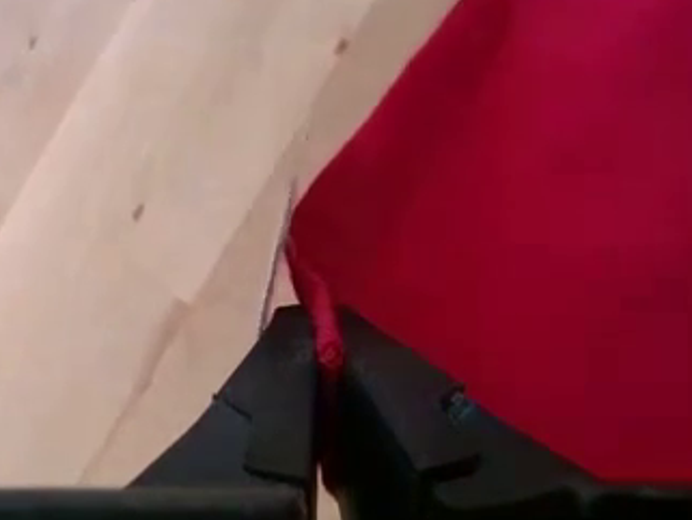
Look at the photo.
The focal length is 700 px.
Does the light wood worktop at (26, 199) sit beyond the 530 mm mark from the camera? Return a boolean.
false
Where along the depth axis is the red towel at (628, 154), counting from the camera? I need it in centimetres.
18.2 cm
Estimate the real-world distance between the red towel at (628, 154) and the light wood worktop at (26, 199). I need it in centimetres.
20.7 cm
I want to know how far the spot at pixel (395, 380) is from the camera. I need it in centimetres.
7.9 cm
